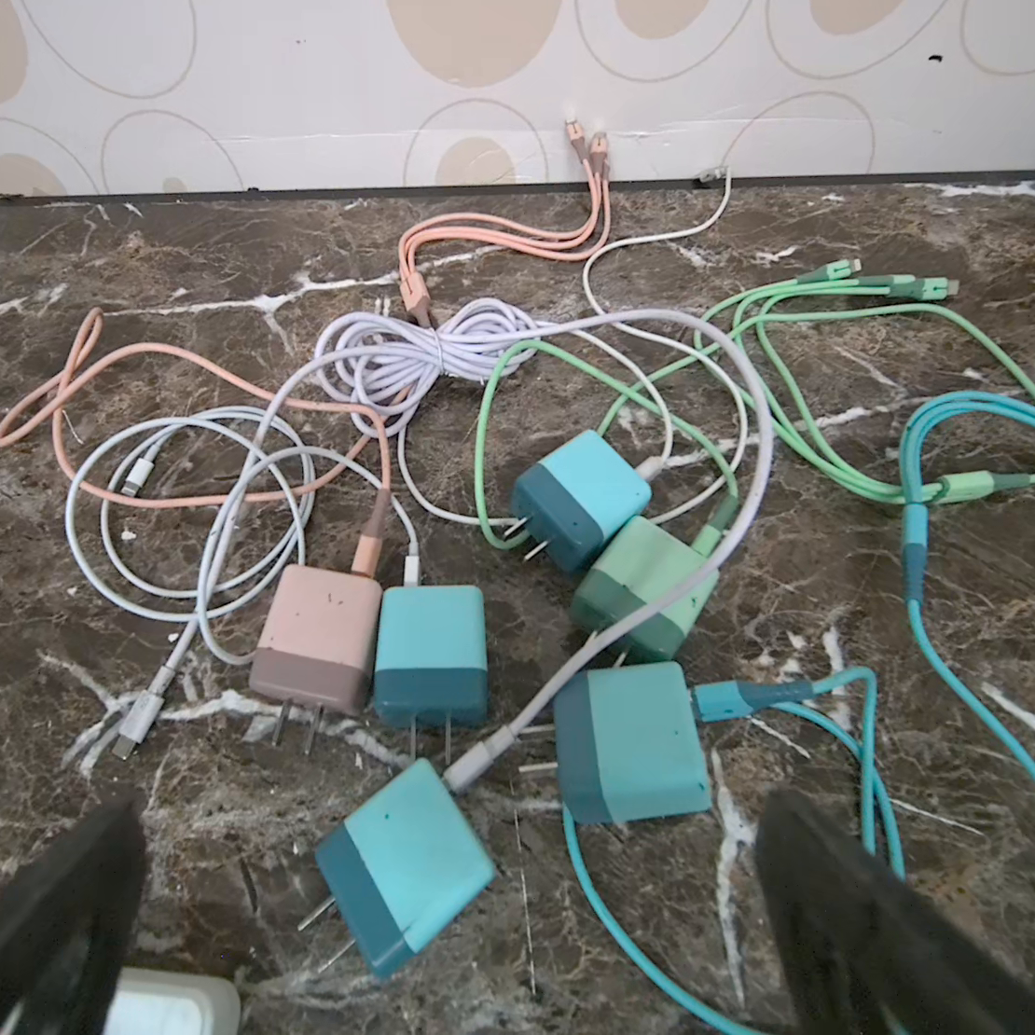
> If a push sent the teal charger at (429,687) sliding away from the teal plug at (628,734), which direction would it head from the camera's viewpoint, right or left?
left
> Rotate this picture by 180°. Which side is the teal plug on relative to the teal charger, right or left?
left
